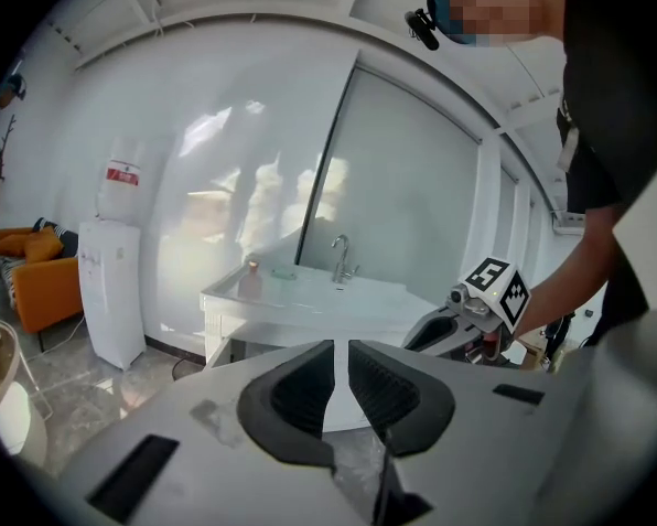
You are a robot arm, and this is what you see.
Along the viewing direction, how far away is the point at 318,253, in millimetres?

1047 millimetres

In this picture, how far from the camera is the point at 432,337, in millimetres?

204 millimetres

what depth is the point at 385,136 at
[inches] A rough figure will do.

40 inches

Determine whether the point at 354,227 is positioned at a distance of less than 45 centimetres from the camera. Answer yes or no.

No

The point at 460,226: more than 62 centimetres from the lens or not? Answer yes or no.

Yes

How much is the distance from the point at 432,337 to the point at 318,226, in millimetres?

915 millimetres

